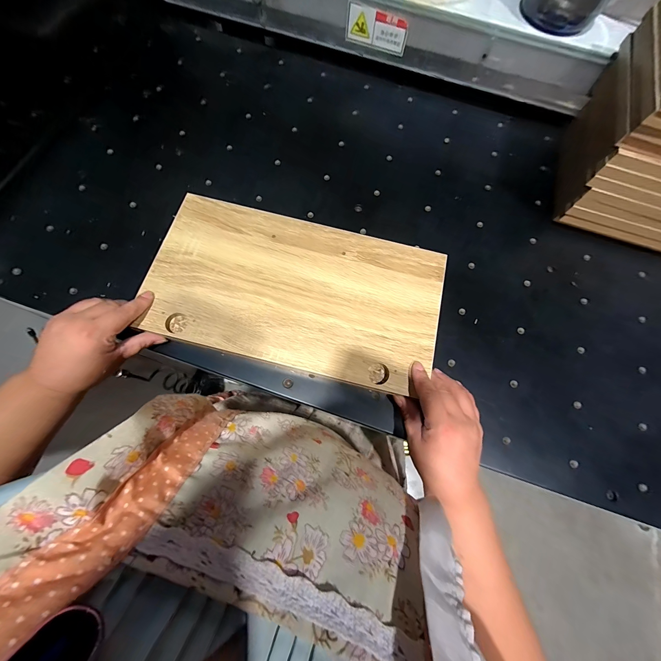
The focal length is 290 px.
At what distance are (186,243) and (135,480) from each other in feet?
0.987

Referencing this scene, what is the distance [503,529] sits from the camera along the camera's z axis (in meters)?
1.135

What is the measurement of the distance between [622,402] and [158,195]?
69.8 centimetres

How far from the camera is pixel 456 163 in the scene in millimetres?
477

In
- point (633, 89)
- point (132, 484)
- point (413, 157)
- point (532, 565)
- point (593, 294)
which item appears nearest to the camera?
point (132, 484)

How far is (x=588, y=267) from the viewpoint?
0.426 meters

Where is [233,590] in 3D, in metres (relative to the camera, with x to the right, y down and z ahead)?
(-0.046, 0.123, 0.136)

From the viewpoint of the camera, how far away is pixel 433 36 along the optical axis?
0.449 m

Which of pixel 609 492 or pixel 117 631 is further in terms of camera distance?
pixel 609 492

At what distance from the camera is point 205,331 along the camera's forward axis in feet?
1.122

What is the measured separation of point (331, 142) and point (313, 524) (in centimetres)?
52.8

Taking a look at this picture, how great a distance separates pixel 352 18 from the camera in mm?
458

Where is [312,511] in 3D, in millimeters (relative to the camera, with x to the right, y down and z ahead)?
(-11, 106, 169)

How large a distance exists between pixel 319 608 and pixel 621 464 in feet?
1.364

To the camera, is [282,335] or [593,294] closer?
[282,335]

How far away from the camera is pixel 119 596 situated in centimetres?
13.1

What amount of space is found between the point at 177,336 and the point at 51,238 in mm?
261

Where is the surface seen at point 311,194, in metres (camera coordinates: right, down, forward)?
(-0.029, -0.210, 0.445)

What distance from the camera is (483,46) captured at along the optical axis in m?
0.439

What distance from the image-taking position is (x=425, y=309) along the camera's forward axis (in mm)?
363

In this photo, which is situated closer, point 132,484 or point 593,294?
point 132,484

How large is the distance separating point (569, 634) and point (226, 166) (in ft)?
5.782

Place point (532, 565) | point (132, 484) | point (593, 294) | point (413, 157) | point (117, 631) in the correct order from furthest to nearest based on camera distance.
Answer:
point (532, 565) → point (413, 157) → point (593, 294) → point (132, 484) → point (117, 631)
